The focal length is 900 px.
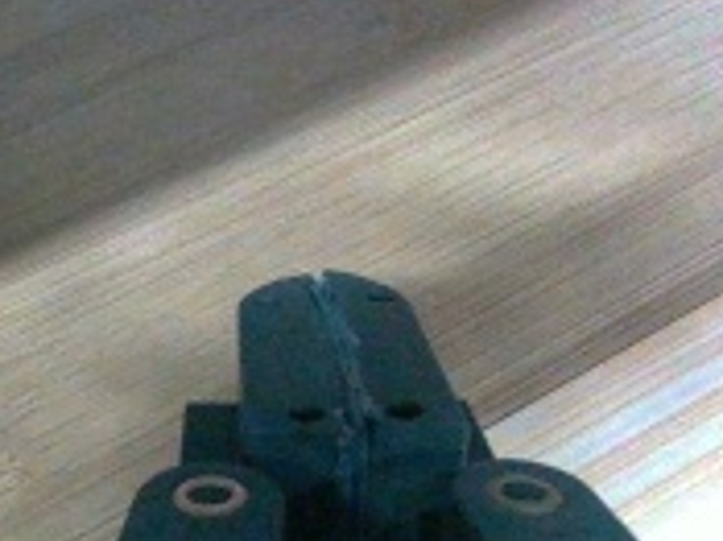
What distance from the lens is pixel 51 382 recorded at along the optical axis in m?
0.12

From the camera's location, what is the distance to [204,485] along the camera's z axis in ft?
0.23

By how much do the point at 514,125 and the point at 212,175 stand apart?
1.88 inches

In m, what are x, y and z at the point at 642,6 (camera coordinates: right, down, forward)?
(0.046, -0.044, 0.162)

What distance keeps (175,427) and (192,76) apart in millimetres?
66

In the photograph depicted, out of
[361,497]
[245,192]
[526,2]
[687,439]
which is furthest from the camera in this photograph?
[526,2]

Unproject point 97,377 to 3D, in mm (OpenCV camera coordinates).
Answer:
(-36, 15, 119)

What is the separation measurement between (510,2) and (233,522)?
121mm

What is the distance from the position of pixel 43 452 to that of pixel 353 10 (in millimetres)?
94

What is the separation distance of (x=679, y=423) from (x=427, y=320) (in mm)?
34

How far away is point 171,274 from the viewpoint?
0.423 ft

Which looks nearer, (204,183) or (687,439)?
(687,439)

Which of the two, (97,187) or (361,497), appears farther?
(97,187)

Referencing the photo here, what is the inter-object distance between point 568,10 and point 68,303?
98mm

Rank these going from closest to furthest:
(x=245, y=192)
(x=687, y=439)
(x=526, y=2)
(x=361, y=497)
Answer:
(x=361, y=497) < (x=687, y=439) < (x=245, y=192) < (x=526, y=2)

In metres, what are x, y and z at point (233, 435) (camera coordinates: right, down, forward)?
(-0.012, 0.016, 0.083)

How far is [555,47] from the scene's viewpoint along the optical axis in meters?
0.16

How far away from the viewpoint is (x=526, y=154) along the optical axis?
0.469ft

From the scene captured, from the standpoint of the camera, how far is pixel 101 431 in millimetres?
114

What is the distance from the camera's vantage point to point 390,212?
0.14 m

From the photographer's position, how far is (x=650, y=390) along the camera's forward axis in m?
0.12

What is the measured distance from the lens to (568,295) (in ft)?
0.42

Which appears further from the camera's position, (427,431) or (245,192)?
(245,192)
